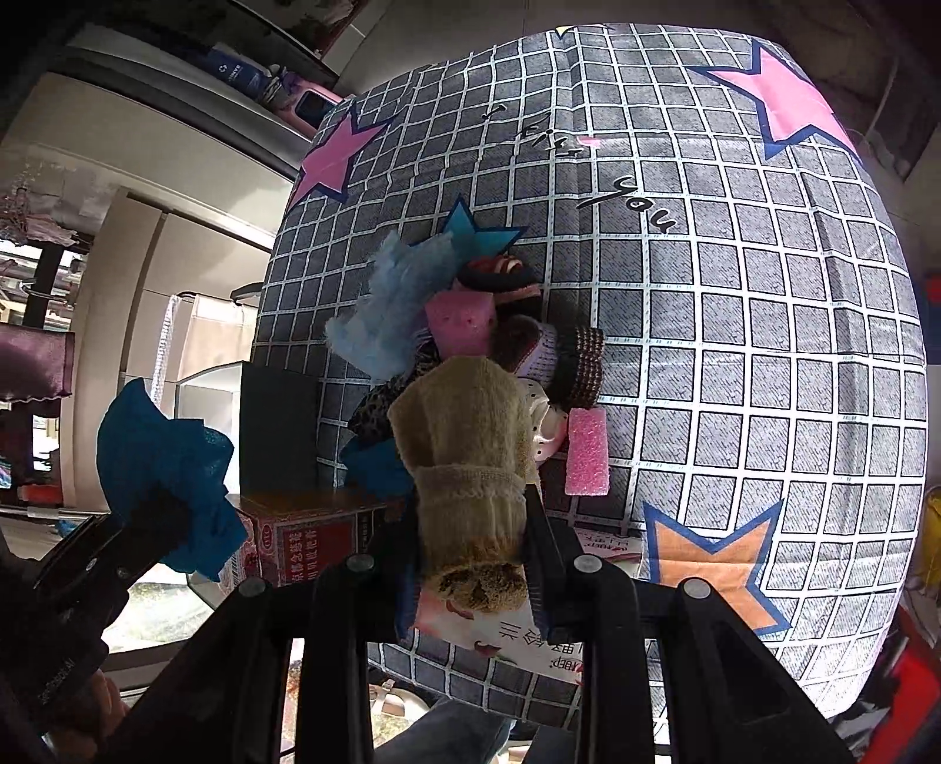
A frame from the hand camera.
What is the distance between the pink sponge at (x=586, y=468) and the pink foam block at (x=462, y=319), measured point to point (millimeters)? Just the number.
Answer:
122
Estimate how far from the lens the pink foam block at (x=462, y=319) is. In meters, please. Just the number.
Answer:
0.232
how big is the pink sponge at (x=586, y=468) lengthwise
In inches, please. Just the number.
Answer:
1.7
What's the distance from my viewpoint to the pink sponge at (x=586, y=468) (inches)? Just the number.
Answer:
7.0
